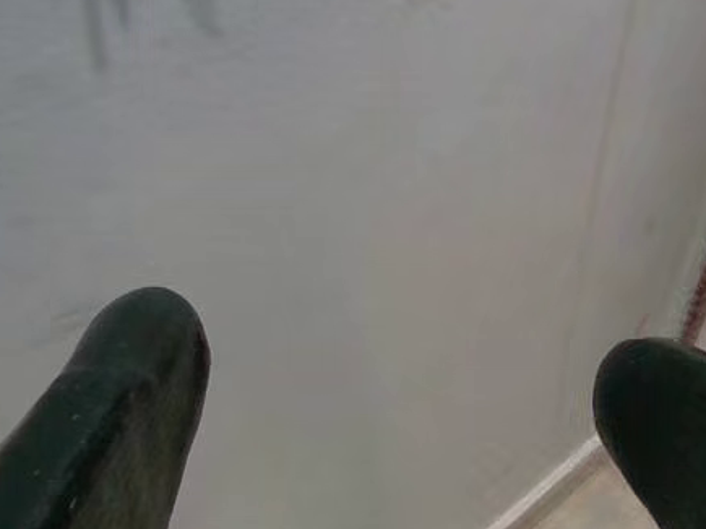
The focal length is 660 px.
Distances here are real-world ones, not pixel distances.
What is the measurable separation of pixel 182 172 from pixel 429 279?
8.57 inches

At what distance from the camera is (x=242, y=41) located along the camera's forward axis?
29.2cm

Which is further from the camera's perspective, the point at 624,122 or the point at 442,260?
the point at 624,122

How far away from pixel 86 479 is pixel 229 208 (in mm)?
274

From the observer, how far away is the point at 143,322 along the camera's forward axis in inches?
3.51

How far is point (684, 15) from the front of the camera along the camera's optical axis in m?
0.529

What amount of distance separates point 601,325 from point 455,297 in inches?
11.56

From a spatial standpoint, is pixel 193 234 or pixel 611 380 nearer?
pixel 611 380

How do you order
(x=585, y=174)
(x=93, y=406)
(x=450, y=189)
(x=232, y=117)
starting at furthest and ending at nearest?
(x=585, y=174) → (x=450, y=189) → (x=232, y=117) → (x=93, y=406)

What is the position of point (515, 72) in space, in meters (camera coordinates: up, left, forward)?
(0.122, -0.103, 0.425)

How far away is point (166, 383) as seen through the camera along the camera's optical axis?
81mm

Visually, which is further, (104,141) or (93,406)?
(104,141)

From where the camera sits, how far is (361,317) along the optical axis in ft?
1.432

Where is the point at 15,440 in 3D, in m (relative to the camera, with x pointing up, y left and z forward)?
(-0.017, 0.033, 0.064)

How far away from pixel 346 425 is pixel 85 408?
1.399 feet

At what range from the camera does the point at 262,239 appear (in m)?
0.350

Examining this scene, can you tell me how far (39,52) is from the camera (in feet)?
0.801

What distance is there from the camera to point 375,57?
34.6 cm

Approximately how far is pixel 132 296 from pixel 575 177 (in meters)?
0.492

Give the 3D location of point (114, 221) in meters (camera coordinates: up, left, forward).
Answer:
(0.019, 0.104, 0.290)

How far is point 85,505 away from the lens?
60 mm

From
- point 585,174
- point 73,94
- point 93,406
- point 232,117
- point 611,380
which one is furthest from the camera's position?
point 585,174

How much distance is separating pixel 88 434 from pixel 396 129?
1.090 feet
